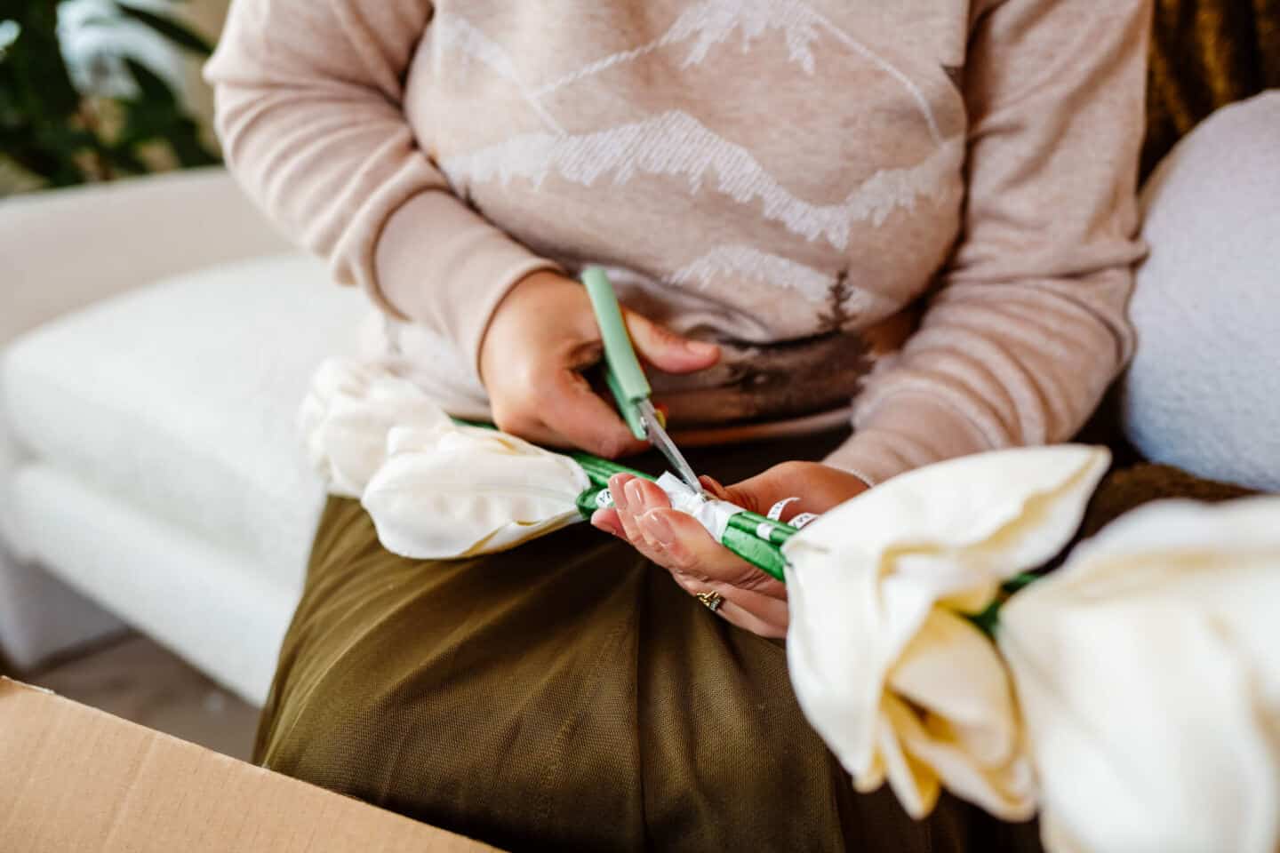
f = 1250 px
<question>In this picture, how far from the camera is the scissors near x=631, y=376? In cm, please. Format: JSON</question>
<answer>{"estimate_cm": 83.1}</answer>
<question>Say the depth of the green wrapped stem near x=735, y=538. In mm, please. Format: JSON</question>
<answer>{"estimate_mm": 621}</answer>
